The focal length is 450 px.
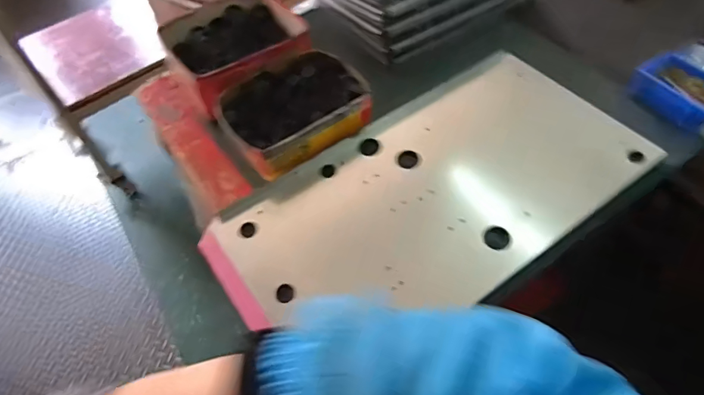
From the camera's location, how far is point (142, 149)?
1.795 m

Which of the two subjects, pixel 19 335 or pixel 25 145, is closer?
pixel 19 335

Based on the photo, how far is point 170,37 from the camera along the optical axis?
0.916 m

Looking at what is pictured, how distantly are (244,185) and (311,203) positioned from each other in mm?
130

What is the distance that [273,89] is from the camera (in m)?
0.829

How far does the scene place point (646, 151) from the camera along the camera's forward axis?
0.743 m

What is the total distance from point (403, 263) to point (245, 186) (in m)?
0.308

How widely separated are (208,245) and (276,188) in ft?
0.472

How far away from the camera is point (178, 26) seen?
3.028ft

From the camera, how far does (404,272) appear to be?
67.0 centimetres

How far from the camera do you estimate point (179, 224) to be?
1602 millimetres

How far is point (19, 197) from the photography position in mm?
1765

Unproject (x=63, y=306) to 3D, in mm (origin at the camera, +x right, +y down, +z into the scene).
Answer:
(-963, 363, 1502)

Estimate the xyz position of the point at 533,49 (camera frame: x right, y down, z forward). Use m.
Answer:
(0.446, -0.363, 1.103)

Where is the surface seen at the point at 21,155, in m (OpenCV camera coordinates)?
(-1.428, -0.181, 1.943)

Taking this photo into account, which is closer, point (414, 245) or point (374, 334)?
point (374, 334)

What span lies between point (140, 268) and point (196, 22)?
0.957 meters

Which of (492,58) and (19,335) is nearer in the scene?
(492,58)

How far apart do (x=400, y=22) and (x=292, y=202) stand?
43.1cm

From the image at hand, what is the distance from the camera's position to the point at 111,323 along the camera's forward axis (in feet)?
4.819

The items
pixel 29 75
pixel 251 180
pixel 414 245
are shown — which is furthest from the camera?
pixel 29 75

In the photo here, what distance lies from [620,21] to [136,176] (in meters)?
1.687

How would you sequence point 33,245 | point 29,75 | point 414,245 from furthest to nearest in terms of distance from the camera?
point 33,245
point 29,75
point 414,245
